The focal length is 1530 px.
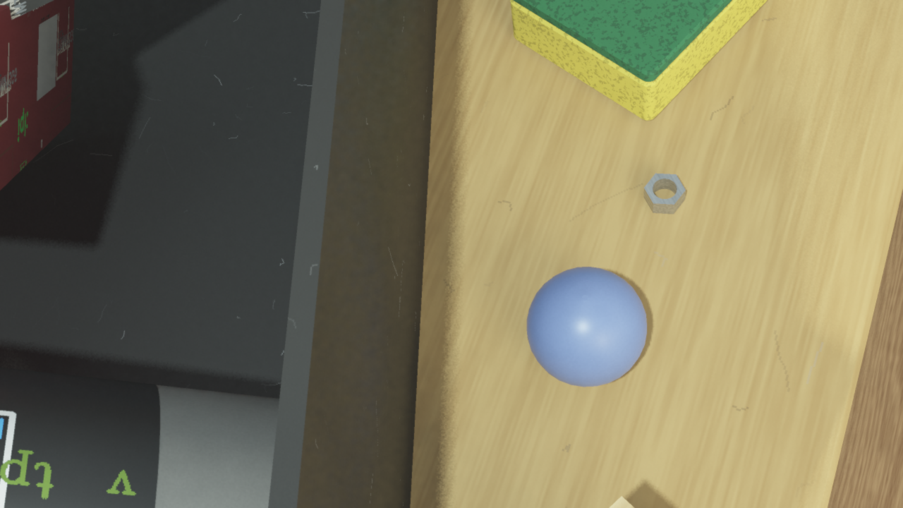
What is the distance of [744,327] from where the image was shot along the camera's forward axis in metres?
0.52

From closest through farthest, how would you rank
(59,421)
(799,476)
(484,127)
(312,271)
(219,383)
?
(312,271) → (59,421) → (799,476) → (219,383) → (484,127)

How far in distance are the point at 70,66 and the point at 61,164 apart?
0.123 ft

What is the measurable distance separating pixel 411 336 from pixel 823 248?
149mm

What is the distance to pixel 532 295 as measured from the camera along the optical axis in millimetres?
537

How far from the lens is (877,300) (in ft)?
4.64

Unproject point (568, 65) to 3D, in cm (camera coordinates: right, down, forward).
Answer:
(4.4, -7.1, 57.8)

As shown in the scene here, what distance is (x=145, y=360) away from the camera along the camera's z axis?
536 mm

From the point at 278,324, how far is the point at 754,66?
0.20 meters

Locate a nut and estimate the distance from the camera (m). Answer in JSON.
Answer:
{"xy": [664, 183], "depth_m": 0.551}

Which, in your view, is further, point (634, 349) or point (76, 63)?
point (76, 63)

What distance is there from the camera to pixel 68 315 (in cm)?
54.8

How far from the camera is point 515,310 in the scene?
535 millimetres

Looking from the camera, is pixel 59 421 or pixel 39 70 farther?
pixel 39 70

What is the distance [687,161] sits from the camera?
0.56 meters

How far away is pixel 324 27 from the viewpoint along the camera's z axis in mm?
388

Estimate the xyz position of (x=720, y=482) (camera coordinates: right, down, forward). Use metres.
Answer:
(0.087, 0.074, 0.495)

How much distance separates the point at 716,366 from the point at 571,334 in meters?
0.06
